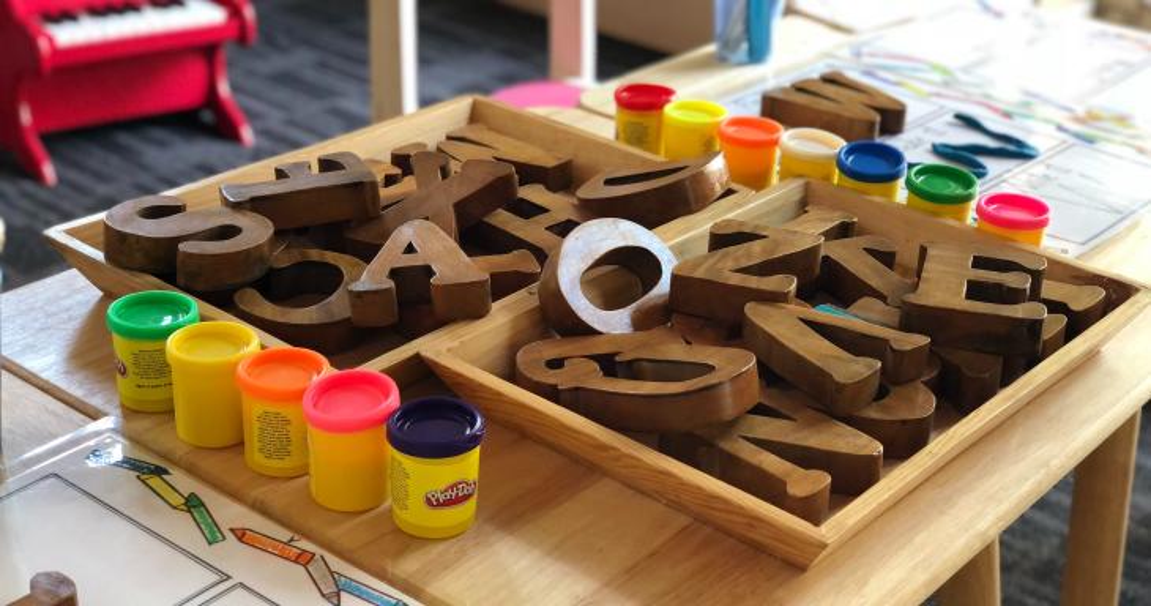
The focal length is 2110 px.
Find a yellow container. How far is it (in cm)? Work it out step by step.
Position in the image: (434, 466)
Opposite edges: (431, 537), (439, 396)
Span in pixels = √((439 − 431)² + (537 − 396)²) = 141 px
Physical span ≈ 9.3 cm
Depth = focal length × physical span / span in pixels = 2110 × 9.3 / 141 = 139.2 cm
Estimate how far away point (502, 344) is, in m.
1.58
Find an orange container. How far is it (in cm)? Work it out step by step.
Position in the image: (276, 407)
Opposite edges: (271, 474), (281, 347)
Span in pixels = √((281 − 271)² + (474 − 347)²) = 127 px
Physical span ≈ 8.7 cm
Depth = focal length × physical span / span in pixels = 2110 × 8.7 / 127 = 144.5 cm
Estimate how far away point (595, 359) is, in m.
1.53
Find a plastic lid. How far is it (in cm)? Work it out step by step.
Position in the image: (435, 428)
Opposite edges: (388, 430), (484, 425)
Span in pixels = √((484 − 388)² + (430 − 425)²) = 96 px
Physical span ≈ 6.4 cm
Depth = focal length × physical span / span in pixels = 2110 × 6.4 / 96 = 140.7 cm
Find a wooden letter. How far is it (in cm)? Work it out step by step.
Position in the image: (642, 379)
Opposite edges: (516, 370), (756, 389)
Span in pixels = √((756 − 516)² + (389 − 370)²) = 241 px
Physical span ≈ 16.9 cm
Depth = focal length × physical span / span in pixels = 2110 × 16.9 / 241 = 148.0 cm
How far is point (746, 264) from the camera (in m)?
1.62
